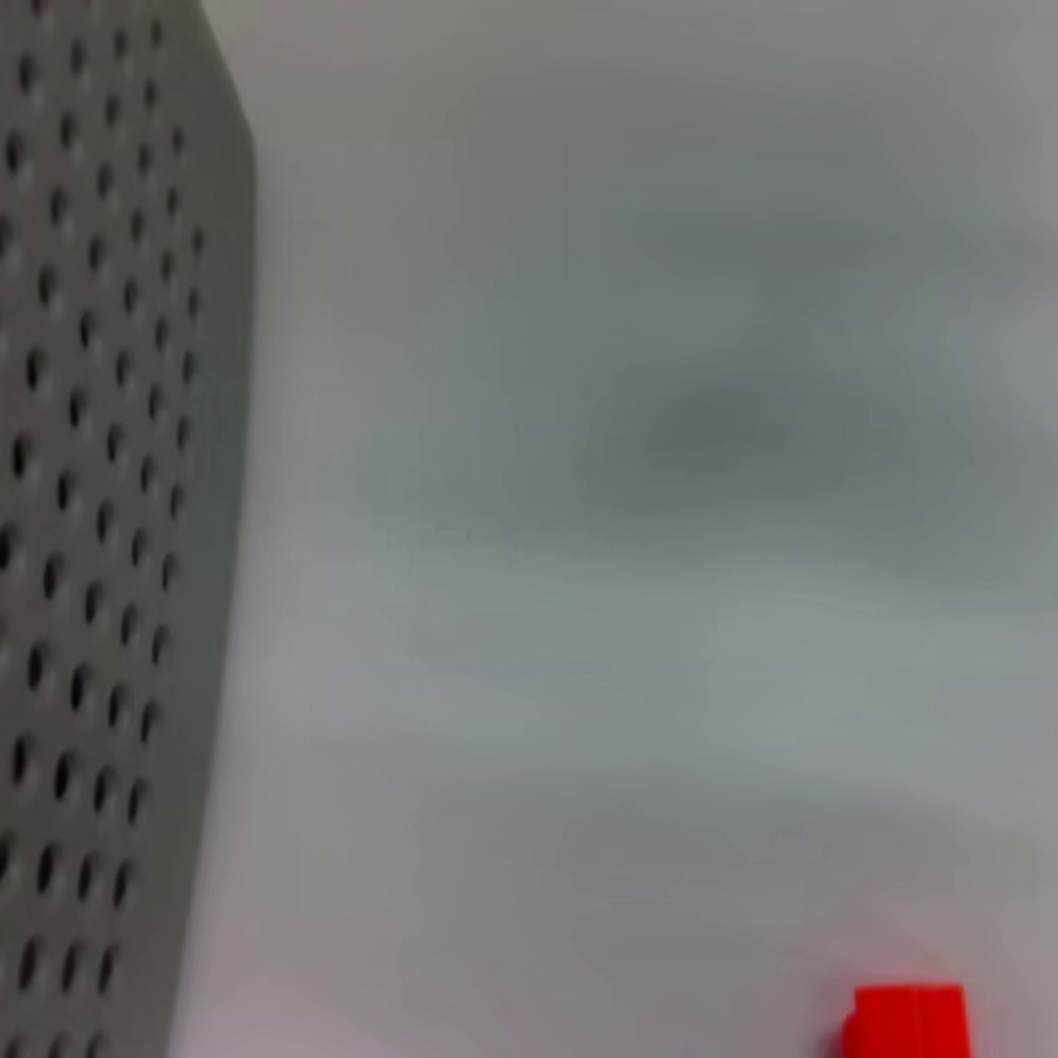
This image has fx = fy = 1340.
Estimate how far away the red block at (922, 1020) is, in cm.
18.5
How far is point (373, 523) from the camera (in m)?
0.225
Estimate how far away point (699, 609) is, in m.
0.217
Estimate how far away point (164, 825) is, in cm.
18.2
